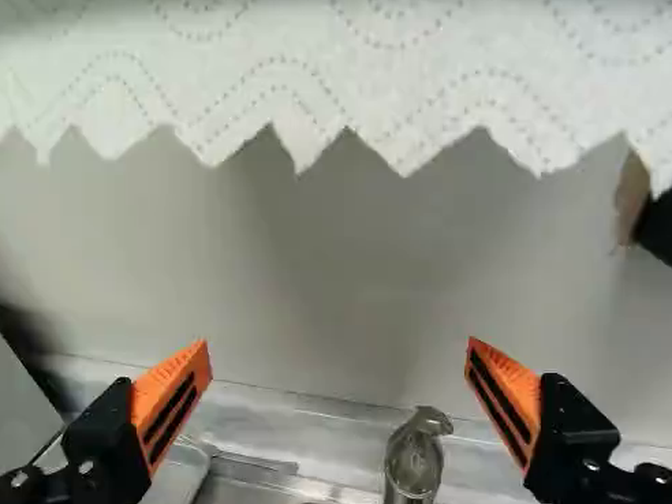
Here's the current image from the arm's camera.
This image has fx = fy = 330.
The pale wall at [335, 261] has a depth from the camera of 315 mm.
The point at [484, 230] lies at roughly 272 mm from the camera.
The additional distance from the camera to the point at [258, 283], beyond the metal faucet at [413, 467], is 95 mm.
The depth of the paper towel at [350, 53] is 68 mm.
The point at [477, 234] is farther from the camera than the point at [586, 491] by 183 mm.
